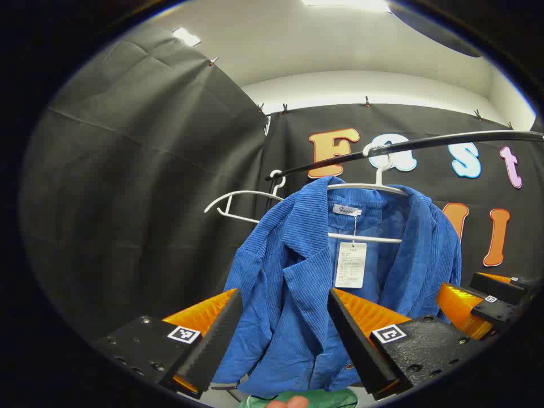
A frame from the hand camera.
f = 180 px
Query: Determine whether the blue corduroy jacket near <294, 271> or point <225, 135> is closer to the camera.
Result: the blue corduroy jacket near <294, 271>
Query: Point <222, 113> is how far from the camera?
Result: about 789 millimeters
Query: Depth to point <391, 294>, please.
Result: about 199 millimeters
